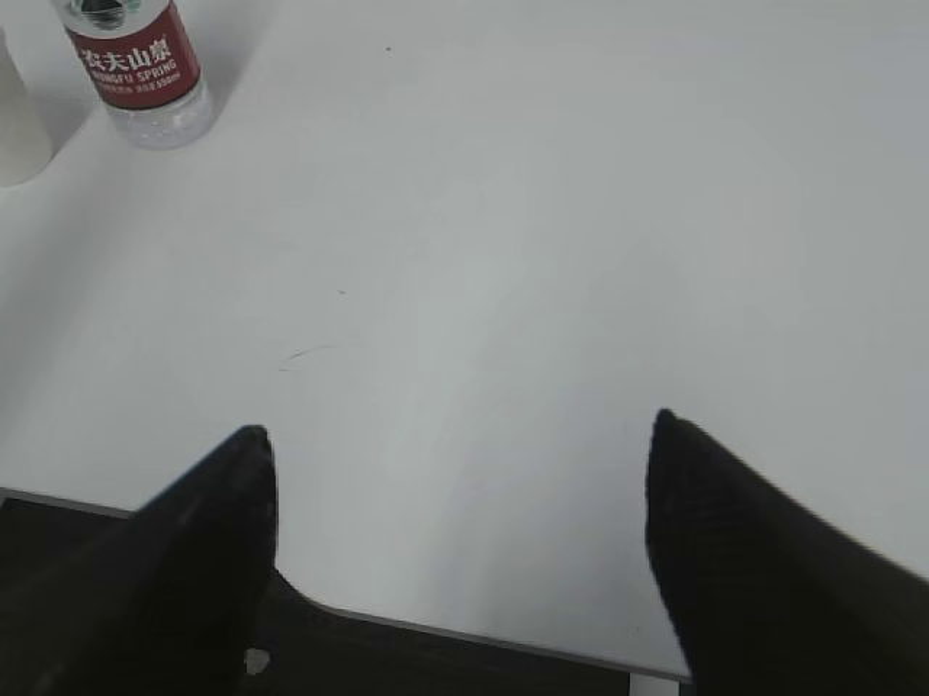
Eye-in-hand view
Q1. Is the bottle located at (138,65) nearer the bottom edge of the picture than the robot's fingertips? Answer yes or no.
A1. No.

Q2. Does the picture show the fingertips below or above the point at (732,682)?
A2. Above.

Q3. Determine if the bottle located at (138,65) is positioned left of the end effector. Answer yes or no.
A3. Yes.

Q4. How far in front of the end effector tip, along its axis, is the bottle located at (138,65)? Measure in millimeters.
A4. Around 345 mm.

